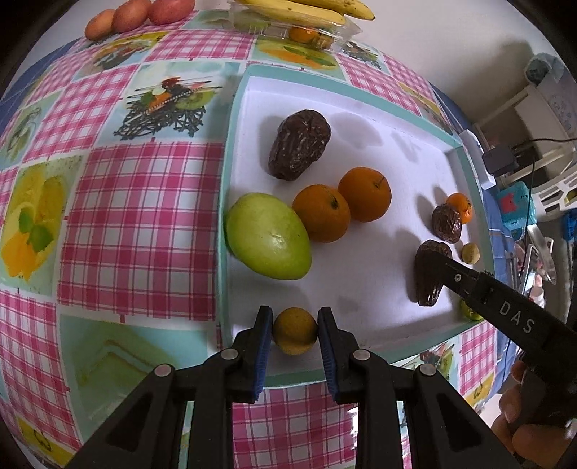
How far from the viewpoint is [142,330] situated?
10.4cm

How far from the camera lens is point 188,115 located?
0.140 m

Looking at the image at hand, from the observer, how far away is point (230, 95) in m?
0.155

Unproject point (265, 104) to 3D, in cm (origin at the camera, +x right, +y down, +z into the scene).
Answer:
(-2.3, -12.8, 15.8)

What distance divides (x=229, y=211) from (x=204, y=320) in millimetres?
64

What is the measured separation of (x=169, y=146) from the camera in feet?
0.428

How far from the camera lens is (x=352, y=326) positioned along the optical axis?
0.143 metres

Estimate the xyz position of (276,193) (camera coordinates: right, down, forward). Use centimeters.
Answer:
(-1.0, -4.0, 14.4)

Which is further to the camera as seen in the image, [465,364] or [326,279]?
[465,364]

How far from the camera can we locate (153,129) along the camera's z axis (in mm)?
128

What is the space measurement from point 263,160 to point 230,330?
0.375 feet

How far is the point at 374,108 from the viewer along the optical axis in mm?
184

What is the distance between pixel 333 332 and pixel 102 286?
137 millimetres

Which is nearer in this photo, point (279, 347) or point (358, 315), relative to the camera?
point (279, 347)

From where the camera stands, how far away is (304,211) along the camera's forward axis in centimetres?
12.1

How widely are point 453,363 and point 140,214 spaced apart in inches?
12.33

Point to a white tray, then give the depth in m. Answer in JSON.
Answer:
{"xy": [361, 108], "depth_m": 0.185}

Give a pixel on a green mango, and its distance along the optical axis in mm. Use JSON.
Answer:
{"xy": [269, 242], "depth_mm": 101}

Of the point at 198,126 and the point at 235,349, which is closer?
the point at 235,349

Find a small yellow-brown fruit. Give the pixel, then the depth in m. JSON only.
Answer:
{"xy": [294, 330], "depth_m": 0.110}
